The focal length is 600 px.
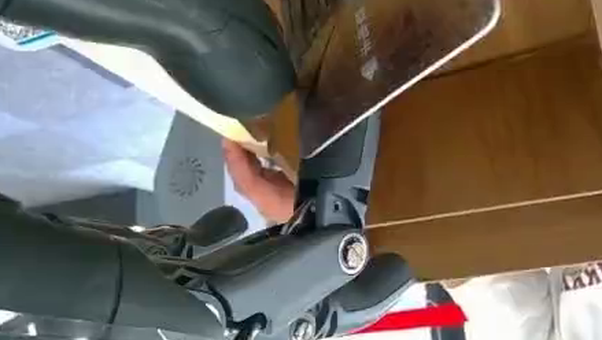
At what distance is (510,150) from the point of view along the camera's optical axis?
0.655 feet

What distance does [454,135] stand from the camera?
20.9cm

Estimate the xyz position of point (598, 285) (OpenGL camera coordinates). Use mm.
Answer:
(359, -139, -721)

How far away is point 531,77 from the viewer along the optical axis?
0.203m

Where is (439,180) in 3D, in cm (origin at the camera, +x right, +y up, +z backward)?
(4.8, -0.3, -20.6)

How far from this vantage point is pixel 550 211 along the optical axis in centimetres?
21.4

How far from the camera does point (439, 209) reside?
0.668ft

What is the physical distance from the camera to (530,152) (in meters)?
0.197

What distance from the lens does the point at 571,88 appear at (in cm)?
19.7

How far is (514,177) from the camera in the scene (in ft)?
0.646

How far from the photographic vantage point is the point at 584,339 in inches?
29.58

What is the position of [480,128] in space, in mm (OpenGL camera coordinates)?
(63, 15, -206)
